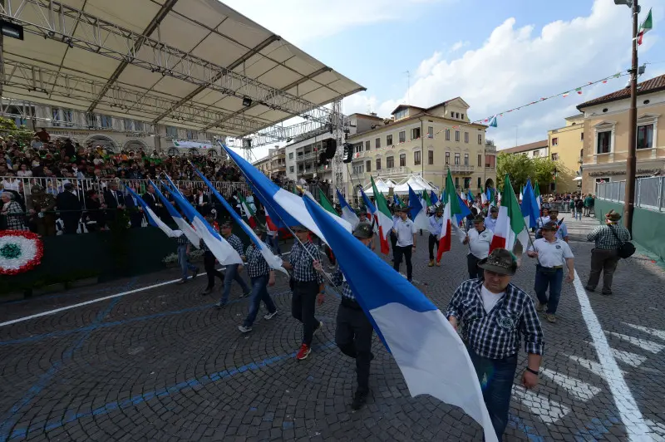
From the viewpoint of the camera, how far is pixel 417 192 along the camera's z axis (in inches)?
891

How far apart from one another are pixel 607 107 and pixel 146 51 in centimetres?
3469

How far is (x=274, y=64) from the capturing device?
12242 mm

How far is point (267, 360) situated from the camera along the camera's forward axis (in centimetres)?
413

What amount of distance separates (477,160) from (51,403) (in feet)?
156

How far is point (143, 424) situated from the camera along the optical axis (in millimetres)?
3064

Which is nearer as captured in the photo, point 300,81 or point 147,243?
point 147,243

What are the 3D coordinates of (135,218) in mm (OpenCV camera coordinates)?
(-6524, -97, 9625)

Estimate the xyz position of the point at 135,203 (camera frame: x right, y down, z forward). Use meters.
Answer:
(-7.03, -0.64, 10.38)

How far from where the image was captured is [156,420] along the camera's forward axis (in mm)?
3100

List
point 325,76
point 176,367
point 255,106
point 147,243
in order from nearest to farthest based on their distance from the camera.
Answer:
point 176,367, point 147,243, point 325,76, point 255,106

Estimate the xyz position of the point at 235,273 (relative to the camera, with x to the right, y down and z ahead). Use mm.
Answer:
(-2062, 1124, 6176)

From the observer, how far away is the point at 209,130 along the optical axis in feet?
66.9

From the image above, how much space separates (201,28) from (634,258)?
15599mm

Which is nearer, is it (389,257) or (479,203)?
(389,257)

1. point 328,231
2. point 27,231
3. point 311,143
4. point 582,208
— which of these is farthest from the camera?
point 311,143

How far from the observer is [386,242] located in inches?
330

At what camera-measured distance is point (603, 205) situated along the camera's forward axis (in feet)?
60.2

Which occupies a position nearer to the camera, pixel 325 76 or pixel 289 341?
pixel 289 341

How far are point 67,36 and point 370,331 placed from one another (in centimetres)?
1074

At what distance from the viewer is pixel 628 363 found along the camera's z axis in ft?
12.2

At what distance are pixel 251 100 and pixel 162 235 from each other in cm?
709

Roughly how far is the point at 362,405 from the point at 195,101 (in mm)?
17294
